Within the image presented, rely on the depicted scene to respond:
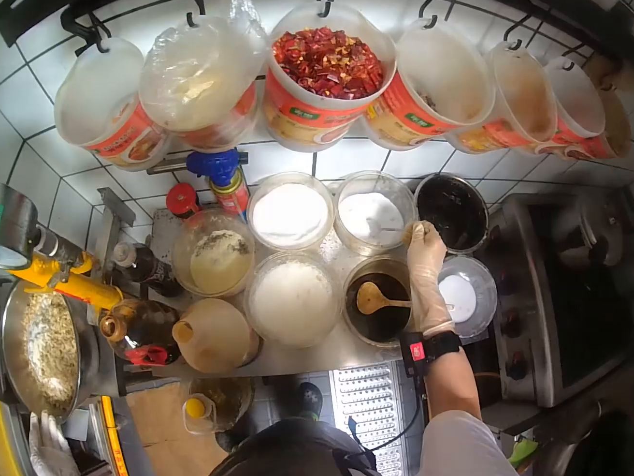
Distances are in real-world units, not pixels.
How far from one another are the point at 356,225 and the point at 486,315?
0.372m

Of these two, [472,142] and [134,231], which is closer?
[472,142]

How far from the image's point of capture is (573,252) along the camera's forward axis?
592 mm

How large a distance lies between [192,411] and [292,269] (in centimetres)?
60.7

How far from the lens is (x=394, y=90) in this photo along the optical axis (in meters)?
0.263

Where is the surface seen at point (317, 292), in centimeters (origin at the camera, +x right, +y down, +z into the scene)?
(0.1, 10.9, 59.1)

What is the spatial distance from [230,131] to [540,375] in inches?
38.03

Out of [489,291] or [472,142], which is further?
[489,291]

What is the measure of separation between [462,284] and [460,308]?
5.7 cm

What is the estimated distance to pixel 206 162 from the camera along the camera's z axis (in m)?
0.459

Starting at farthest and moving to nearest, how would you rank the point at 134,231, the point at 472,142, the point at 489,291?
the point at 134,231 → the point at 489,291 → the point at 472,142

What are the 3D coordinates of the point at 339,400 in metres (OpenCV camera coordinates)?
(0.090, 0.742, 1.215)

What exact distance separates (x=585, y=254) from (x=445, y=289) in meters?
0.441

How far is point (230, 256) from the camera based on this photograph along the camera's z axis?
64.2 centimetres

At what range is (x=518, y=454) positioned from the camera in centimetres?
47.5

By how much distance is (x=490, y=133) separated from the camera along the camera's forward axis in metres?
0.308

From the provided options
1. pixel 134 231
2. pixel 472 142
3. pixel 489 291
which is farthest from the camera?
pixel 134 231

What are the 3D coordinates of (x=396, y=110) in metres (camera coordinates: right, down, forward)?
(0.083, -0.135, 0.287)

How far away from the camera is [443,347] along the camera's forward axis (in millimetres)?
396

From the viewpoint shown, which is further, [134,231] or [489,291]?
[134,231]

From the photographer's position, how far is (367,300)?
623 mm

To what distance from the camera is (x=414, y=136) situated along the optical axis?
1.029 ft

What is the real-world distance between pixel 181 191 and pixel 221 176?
0.386 feet
